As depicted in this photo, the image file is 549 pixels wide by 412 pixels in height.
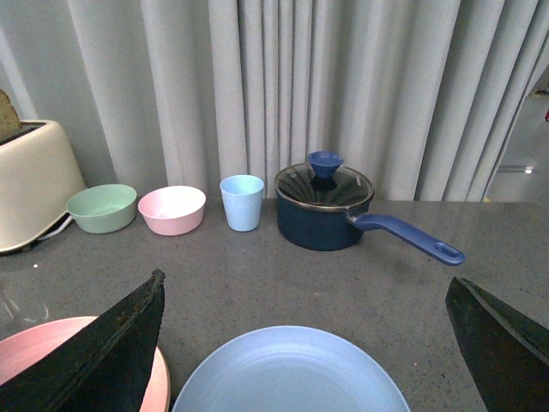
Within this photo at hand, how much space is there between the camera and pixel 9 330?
42.2 centimetres

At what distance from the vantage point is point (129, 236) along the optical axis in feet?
1.959

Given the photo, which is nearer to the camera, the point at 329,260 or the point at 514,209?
the point at 329,260

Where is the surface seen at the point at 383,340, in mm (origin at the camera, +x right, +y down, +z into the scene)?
(133, 159, 415)

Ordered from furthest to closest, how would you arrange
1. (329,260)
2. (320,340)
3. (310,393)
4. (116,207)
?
(116,207), (329,260), (320,340), (310,393)

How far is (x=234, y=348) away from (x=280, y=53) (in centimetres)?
46.1

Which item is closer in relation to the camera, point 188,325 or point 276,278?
point 188,325

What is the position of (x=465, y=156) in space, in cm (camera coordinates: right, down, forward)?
(37.3, -10.5, 66.4)

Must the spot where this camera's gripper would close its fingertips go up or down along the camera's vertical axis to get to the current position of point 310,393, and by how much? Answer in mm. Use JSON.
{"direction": "down", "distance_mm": 167}

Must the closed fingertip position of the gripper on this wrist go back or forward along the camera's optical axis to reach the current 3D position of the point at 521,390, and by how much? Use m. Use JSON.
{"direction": "back", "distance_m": 0.026}

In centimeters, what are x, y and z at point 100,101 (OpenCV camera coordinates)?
(-31.4, -19.6, 61.2)

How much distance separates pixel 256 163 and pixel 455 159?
398 mm

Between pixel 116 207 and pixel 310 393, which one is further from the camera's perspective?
pixel 116 207

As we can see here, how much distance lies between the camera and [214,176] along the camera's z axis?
72.7cm

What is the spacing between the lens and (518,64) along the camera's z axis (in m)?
0.554

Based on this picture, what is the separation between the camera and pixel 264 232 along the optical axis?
0.611 metres

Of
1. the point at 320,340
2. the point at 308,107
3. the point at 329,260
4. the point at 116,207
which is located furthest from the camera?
the point at 116,207

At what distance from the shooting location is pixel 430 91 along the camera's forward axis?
1.932 ft

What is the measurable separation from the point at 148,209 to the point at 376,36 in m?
0.496

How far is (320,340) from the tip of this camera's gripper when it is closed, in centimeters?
31.6

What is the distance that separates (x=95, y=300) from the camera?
0.467 metres

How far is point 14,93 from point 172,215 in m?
0.359

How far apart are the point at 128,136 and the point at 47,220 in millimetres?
210

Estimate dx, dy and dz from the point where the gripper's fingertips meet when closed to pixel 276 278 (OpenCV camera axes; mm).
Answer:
(-5, 79, 409)

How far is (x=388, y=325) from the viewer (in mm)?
434

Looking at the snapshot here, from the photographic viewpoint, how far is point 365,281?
50.4 centimetres

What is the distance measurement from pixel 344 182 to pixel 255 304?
26.9 cm
